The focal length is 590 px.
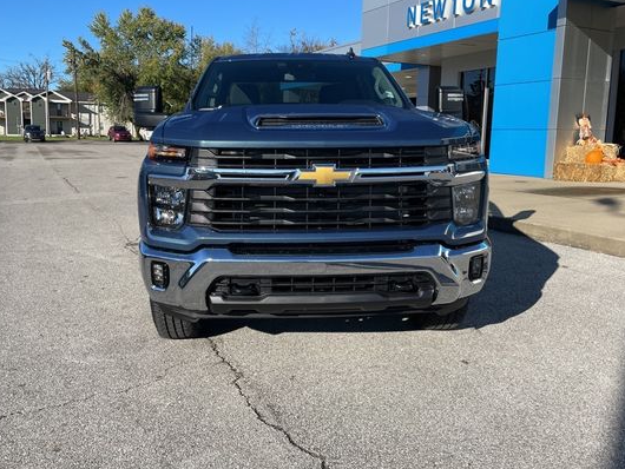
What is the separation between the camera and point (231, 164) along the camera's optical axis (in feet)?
10.7

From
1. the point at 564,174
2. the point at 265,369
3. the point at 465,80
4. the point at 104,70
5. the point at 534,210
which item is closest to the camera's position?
the point at 265,369

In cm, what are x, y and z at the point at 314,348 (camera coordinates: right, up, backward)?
(1, -74, -386)

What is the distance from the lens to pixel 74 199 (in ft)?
39.1

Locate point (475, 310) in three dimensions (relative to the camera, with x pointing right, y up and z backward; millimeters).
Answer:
(1273, -592, -4641)

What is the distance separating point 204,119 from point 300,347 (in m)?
1.58

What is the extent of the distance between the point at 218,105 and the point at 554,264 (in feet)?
12.8

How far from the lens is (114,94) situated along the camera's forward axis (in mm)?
63377

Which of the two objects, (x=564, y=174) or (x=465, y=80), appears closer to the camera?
(x=564, y=174)

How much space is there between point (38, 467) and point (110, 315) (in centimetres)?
210

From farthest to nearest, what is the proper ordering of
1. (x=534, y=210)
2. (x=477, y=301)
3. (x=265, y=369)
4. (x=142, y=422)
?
(x=534, y=210)
(x=477, y=301)
(x=265, y=369)
(x=142, y=422)

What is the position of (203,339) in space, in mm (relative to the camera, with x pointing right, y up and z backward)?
(-738, -712, -4013)

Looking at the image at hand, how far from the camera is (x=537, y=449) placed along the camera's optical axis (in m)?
2.73

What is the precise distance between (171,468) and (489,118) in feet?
62.5

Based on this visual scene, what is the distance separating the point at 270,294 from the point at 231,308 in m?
0.24

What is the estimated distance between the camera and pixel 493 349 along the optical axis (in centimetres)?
389

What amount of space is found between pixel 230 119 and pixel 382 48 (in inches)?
716

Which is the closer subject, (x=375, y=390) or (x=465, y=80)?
(x=375, y=390)

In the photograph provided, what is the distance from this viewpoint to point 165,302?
3412 millimetres

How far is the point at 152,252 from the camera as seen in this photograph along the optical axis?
3390 millimetres

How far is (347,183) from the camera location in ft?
10.7

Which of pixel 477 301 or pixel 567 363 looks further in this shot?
pixel 477 301

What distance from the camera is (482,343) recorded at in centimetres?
398
